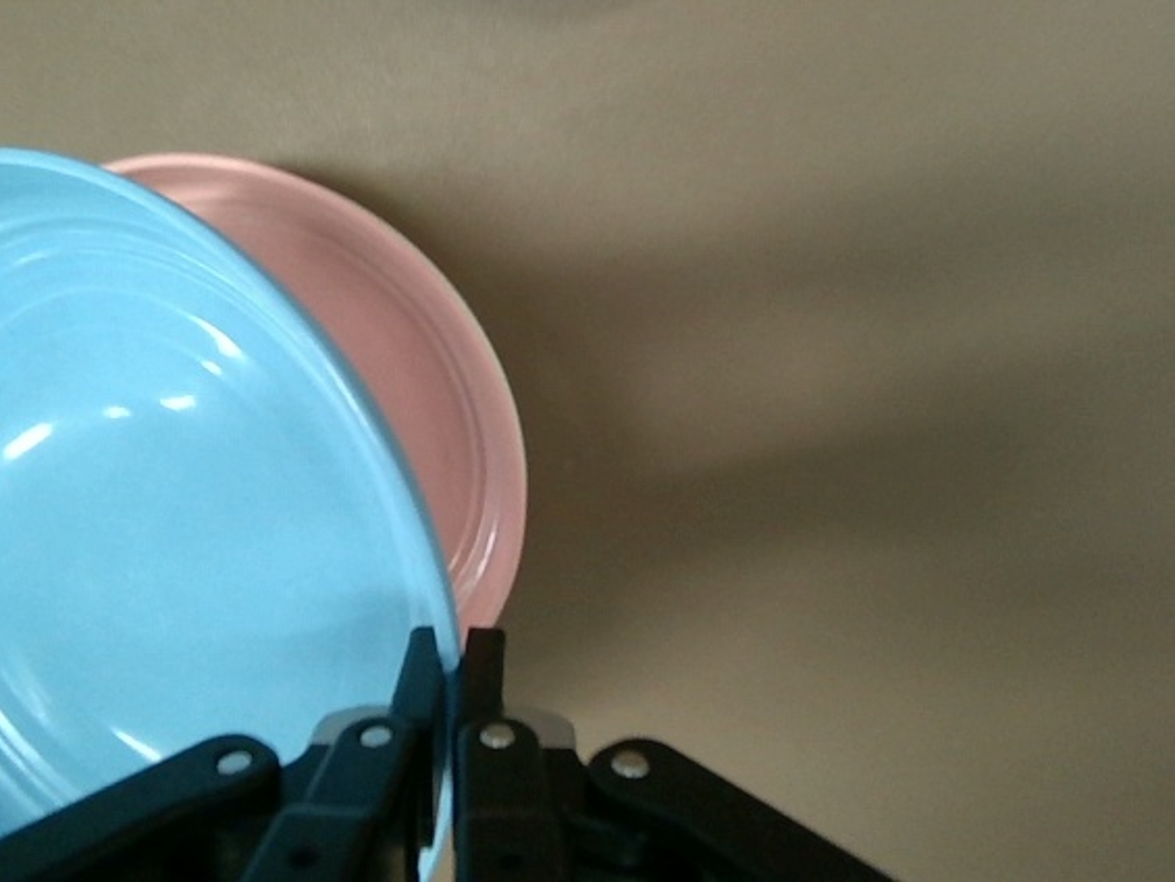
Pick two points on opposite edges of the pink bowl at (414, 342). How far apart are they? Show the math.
Actual size ≈ 14.2 cm
Opposite edges: (228, 159), (520, 538)
Size in pixels = sqrt((520 - 228)^2 + (538 - 159)^2) = 478 px
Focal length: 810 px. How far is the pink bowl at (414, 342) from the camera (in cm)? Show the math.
Distance = focal length * actual size / size in pixels = 810 * 14.2 / 478 = 24.1 cm
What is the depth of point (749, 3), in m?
0.229
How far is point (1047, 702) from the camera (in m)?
0.264
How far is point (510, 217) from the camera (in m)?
0.254
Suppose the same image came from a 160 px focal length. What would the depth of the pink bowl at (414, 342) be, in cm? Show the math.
Distance = focal length * actual size / size in pixels = 160 * 14.2 / 478 = 4.8 cm
